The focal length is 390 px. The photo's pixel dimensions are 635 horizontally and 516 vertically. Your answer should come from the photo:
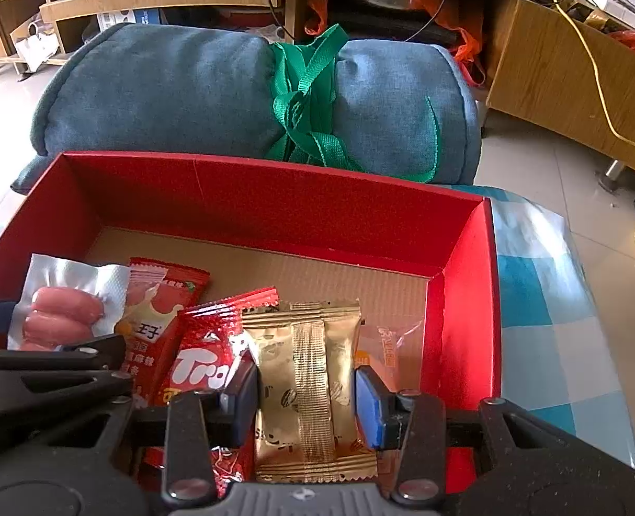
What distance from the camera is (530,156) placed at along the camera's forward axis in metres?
0.79

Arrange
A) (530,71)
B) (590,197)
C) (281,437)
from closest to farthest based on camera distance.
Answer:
(281,437)
(530,71)
(590,197)

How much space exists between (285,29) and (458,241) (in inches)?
26.58

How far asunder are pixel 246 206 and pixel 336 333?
0.398 ft

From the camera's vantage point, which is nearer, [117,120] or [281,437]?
[281,437]

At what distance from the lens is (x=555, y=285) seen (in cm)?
24.5

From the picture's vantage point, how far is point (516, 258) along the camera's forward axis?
0.843 ft

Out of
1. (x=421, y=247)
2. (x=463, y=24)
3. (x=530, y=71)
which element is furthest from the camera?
(x=463, y=24)

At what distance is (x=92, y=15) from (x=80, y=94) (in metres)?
0.95

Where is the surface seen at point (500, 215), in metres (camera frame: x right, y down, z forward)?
(0.141, -0.035, 0.278)

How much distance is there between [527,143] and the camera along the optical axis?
81.8cm

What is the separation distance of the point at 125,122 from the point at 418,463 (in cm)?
26.8

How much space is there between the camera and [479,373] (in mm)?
153

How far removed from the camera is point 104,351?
148mm

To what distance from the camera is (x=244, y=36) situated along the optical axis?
0.33 m

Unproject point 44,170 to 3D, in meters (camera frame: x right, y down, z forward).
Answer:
(-0.213, -0.073, 0.248)

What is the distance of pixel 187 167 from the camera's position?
0.22 metres

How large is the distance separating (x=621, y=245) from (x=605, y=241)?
0.05 metres

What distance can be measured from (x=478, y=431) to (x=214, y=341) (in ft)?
0.49

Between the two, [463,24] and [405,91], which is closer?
[405,91]

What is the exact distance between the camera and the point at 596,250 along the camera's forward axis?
646mm

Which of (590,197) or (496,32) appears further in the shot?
(590,197)

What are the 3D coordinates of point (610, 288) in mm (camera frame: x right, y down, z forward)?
(565, 49, 596)
